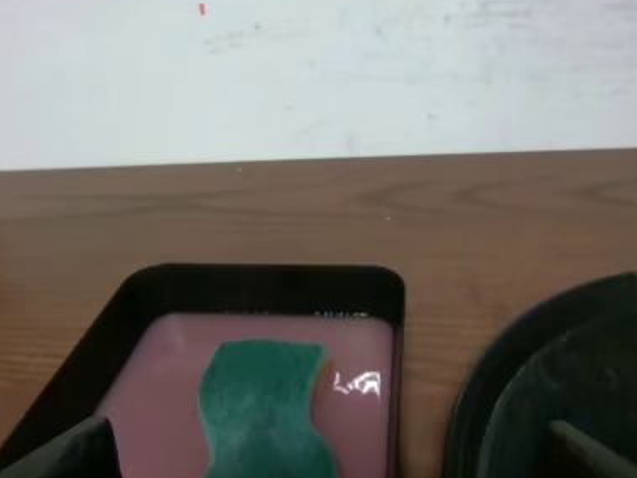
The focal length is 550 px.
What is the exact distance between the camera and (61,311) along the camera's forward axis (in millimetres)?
414

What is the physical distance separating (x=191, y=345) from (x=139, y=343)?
3.7cm

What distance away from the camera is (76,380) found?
12.24 inches

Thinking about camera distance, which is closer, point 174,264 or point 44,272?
point 174,264

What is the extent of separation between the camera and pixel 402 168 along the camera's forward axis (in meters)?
0.573

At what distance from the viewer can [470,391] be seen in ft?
0.962

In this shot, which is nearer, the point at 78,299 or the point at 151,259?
the point at 78,299

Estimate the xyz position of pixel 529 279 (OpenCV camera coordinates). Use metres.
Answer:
(0.154, 0.030, 0.397)

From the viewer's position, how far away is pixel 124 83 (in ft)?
1.950

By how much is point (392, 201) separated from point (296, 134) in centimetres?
15.0

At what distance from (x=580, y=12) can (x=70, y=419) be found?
533mm

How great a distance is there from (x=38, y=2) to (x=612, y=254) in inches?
23.05

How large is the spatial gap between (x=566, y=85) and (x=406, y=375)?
14.71 inches

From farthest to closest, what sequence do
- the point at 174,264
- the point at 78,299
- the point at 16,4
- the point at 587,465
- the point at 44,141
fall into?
the point at 44,141 > the point at 16,4 > the point at 78,299 > the point at 174,264 > the point at 587,465

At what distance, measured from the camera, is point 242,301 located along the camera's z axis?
38.1 cm

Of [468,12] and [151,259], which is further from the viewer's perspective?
[468,12]

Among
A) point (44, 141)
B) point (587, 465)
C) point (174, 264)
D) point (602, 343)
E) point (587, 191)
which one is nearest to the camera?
point (587, 465)

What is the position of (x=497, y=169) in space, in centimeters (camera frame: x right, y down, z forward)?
(18.1, -7.0, 55.3)

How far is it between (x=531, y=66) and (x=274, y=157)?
28.1cm

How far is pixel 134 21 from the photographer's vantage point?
1.834ft

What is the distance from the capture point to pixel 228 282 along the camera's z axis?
14.75 inches

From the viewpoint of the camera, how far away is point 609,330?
0.340 meters

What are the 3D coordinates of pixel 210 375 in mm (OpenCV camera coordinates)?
(-59, 75, 301)
